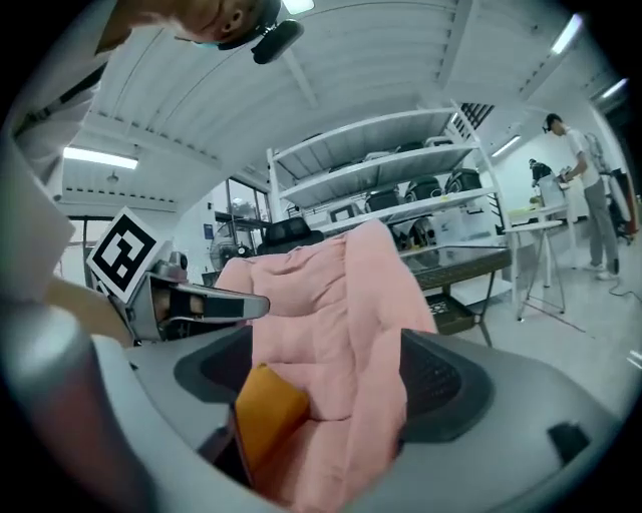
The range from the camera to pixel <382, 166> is 1.155 m.
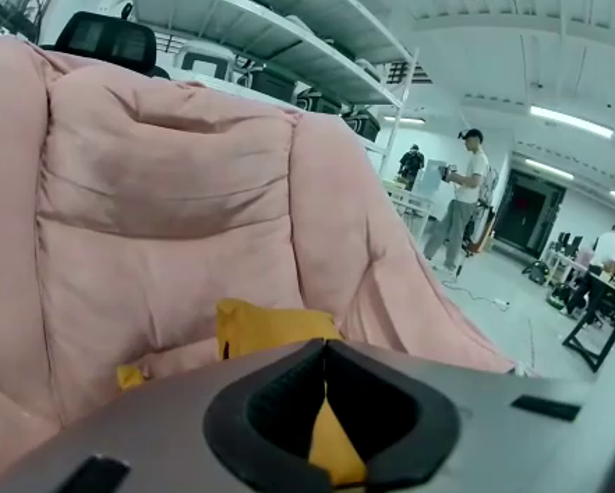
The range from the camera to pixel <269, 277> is 0.310 m.
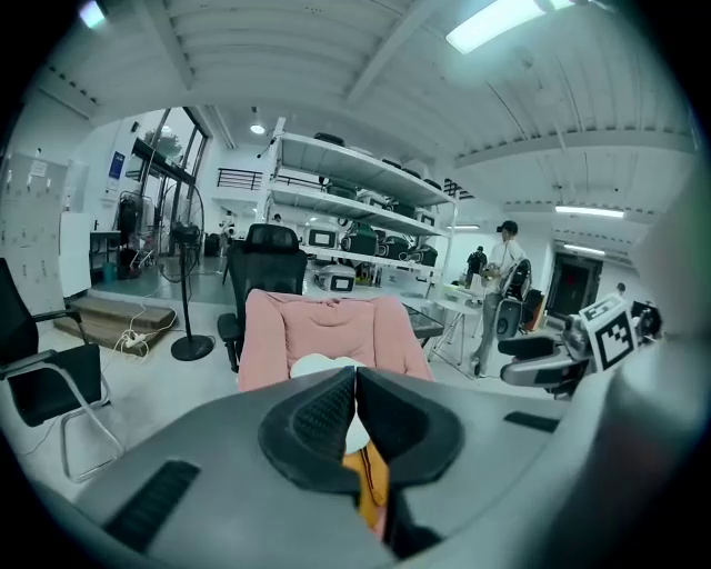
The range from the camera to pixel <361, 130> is 1.791 m.
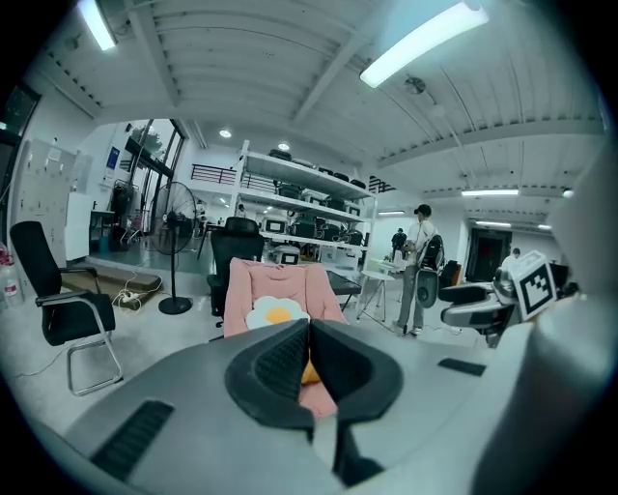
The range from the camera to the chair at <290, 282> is 0.935 m.
